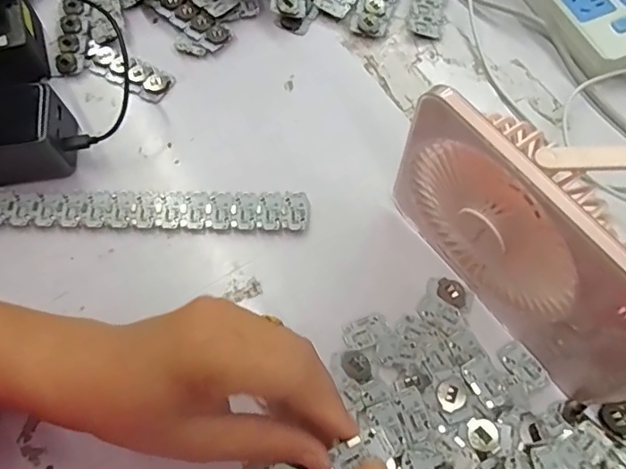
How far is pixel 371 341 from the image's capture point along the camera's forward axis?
1.101 feet

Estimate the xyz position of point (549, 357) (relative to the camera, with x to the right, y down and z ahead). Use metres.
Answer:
(0.149, 0.077, 0.331)

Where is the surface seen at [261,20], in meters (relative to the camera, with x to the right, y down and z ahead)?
(-0.045, -0.186, 0.445)

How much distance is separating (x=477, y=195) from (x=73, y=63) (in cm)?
34.0

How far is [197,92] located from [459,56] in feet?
0.71

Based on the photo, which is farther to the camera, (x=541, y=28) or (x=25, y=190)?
(x=541, y=28)

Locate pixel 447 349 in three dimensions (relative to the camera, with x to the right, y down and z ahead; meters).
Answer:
(0.085, 0.072, 0.332)

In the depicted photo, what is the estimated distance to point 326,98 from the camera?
0.42 m

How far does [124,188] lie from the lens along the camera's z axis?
38.6 centimetres

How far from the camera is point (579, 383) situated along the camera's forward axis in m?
0.33

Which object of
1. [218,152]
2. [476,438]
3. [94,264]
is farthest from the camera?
[218,152]

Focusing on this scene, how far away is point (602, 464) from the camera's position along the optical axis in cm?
29.4

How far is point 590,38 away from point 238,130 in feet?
0.93

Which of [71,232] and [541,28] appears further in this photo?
[541,28]

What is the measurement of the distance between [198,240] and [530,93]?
28.3cm

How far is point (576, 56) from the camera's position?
0.41 meters

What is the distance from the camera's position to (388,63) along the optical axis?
427 mm

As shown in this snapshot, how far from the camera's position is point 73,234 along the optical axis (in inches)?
14.62

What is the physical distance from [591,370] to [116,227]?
328 mm

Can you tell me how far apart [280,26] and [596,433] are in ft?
1.24

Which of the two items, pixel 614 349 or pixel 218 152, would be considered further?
pixel 218 152

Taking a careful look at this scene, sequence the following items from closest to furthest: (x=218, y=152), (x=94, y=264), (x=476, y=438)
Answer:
(x=476, y=438) → (x=94, y=264) → (x=218, y=152)

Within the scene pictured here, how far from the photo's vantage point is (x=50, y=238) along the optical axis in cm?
37.2
